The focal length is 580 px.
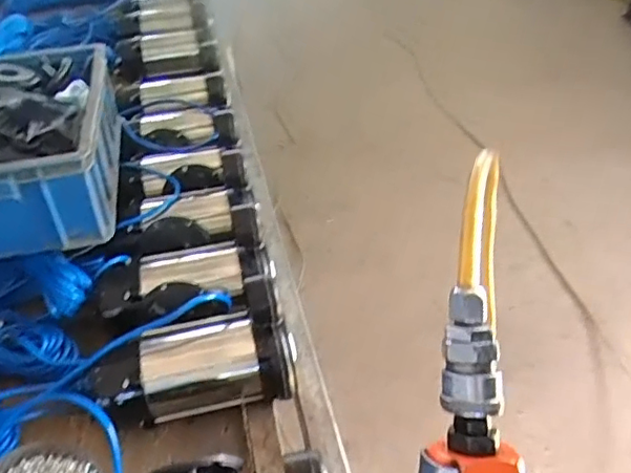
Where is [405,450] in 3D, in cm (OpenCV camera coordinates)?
(23.9, 57.4, 160.0)

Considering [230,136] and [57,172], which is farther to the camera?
[230,136]

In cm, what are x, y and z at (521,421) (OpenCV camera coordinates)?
(58.2, 52.6, 172.6)

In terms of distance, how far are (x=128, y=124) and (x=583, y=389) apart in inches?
59.31

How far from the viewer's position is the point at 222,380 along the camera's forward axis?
2.268 ft

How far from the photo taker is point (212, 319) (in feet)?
2.39

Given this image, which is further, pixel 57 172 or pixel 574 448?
pixel 574 448

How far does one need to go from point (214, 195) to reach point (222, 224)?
0.07 meters

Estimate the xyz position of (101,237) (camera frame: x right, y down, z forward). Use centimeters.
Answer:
(-30.1, 0.1, 79.8)

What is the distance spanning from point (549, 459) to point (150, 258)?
132.1 cm

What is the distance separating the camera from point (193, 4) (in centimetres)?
155.0

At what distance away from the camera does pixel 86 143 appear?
0.74 m

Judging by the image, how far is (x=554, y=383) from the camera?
1825 millimetres

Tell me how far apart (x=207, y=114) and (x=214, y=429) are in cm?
60.8

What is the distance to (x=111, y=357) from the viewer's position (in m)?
0.67

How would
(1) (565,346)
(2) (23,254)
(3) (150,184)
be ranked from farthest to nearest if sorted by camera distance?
(1) (565,346)
(3) (150,184)
(2) (23,254)

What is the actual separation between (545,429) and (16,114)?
1571mm

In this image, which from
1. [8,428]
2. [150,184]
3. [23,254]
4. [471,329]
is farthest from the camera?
[150,184]

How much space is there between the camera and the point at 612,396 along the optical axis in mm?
1775

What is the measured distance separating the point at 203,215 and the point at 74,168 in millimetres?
226

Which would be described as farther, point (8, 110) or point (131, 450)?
point (8, 110)

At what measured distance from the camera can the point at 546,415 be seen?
1.74 metres

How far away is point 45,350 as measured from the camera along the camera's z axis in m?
0.72
